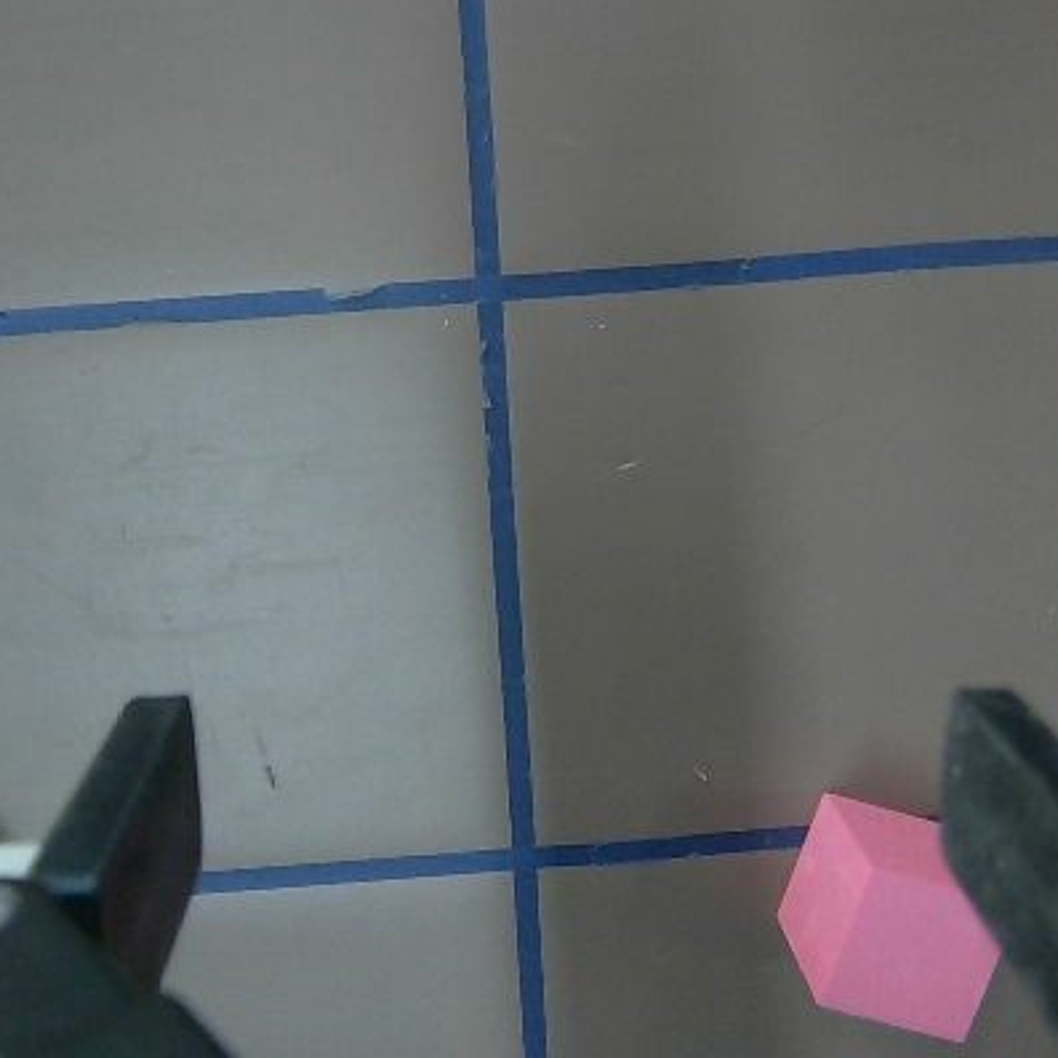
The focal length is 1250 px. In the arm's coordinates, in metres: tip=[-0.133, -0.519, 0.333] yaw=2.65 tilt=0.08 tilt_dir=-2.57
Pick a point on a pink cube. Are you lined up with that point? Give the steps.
Pink cube: pixel (894, 950)
Where the gripper would land: (496, 400)
Offset right in the image ≈ 0.141 m
Offset up in the image ≈ -0.200 m
Image right, in the arm's axes = (cos(yaw), sin(yaw)) = (cos(2.65), sin(2.65)) = (-0.882, 0.472)
Image up, in the arm's axes = (-sin(yaw), cos(yaw)) = (-0.472, -0.882)
Move = offset right × image right + offset up × image up = 0.141 × (-0.882, 0.472) + (-0.200) × (-0.472, -0.882) = (-0.030, 0.243) m
New position = tip + move = (-0.133, -0.519) + (-0.030, 0.243) = (-0.163, -0.276) m
Distance to move = √((-0.030)² + 0.243²) = 0.245 m
Lined up (within 0.02 m)? 0.245 ≥ 0.02, so no
